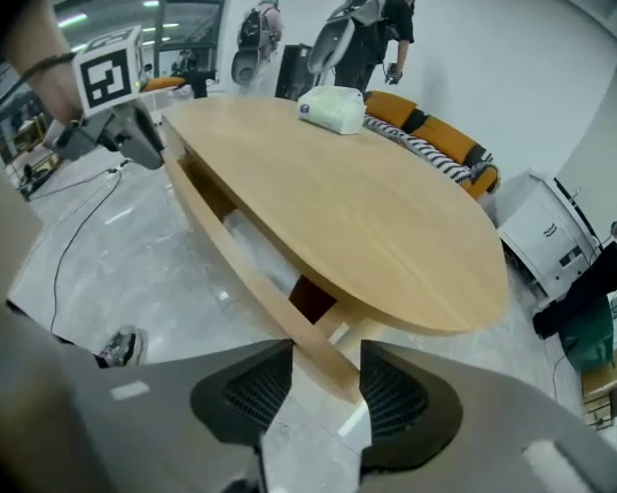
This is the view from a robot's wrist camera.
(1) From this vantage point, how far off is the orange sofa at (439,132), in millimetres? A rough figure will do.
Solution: 1192
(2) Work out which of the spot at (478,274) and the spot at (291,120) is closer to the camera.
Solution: spot at (478,274)
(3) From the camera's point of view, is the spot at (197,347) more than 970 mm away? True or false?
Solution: false
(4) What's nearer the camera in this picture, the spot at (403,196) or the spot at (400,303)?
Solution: spot at (400,303)
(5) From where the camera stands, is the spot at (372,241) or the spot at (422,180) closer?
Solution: spot at (372,241)
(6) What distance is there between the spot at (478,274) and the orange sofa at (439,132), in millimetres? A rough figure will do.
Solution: 1830
